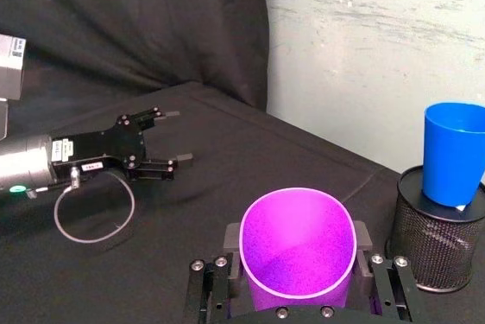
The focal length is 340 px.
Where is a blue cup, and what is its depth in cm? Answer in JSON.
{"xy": [462, 131], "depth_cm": 26.6}
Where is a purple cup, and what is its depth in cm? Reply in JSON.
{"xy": [298, 235], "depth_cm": 17.3}
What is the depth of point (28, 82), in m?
0.69
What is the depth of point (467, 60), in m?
0.64
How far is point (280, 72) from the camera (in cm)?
109.6
